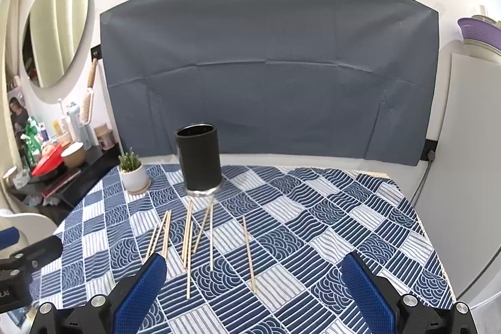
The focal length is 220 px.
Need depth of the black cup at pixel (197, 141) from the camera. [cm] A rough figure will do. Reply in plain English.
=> The black cup at pixel (197, 141) appears at a camera distance of 48 cm.
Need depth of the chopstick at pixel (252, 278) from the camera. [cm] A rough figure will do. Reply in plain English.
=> The chopstick at pixel (252, 278) appears at a camera distance of 36 cm.
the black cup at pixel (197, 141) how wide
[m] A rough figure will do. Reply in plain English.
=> The width across the black cup at pixel (197, 141) works out to 0.10 m.
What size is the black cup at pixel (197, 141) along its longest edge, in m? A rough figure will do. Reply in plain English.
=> The longest measurement of the black cup at pixel (197, 141) is around 0.19 m.
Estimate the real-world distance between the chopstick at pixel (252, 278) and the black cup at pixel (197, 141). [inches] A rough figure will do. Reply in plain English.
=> A string stretched from the chopstick at pixel (252, 278) to the black cup at pixel (197, 141) would measure 13 in.
